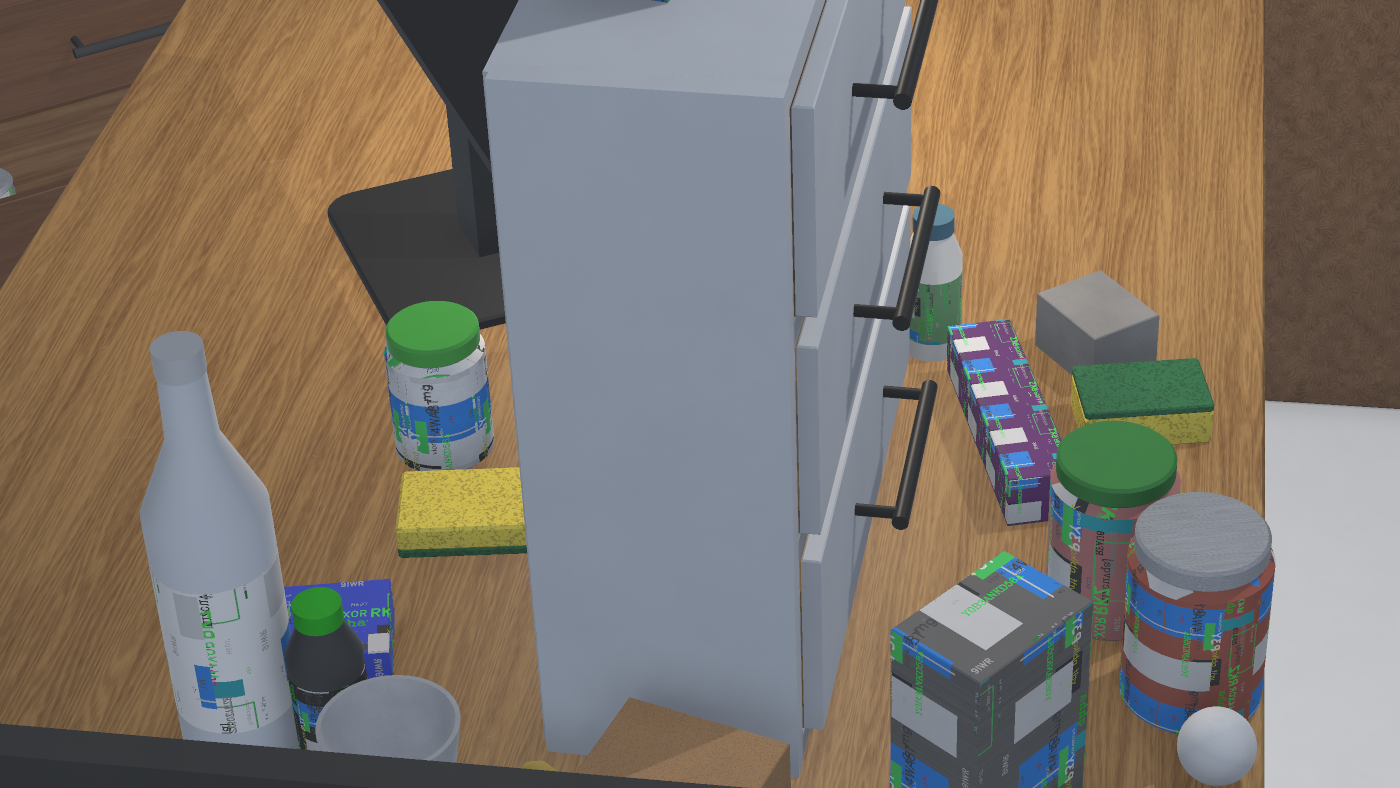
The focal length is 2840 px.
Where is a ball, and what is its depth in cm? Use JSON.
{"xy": [1217, 746], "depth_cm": 168.7}
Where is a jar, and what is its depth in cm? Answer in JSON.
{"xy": [1196, 609], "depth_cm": 168.6}
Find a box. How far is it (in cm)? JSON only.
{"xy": [1094, 324], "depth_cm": 203.4}
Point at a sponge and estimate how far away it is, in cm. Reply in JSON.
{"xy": [1146, 397], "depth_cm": 198.4}
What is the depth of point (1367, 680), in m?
2.83
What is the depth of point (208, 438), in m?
1.63
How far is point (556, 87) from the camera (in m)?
1.48
